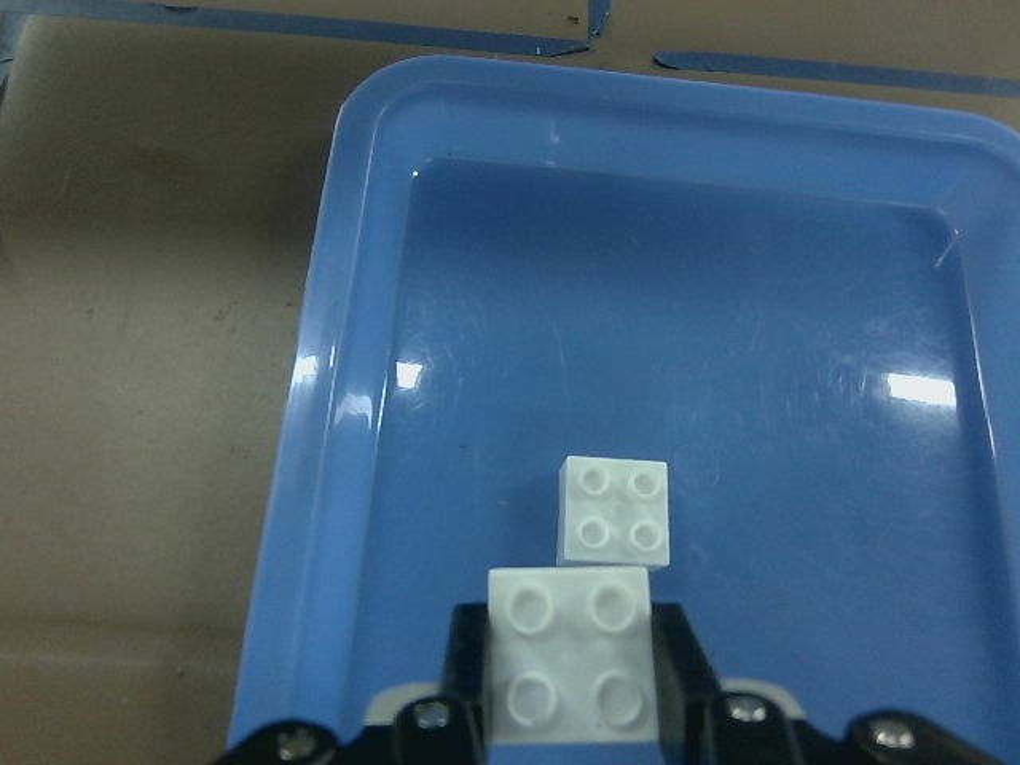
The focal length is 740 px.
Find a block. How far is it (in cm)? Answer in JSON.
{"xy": [571, 673], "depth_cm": 13.7}
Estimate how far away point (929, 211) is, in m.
0.29
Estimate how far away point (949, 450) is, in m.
0.26
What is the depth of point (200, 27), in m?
0.30
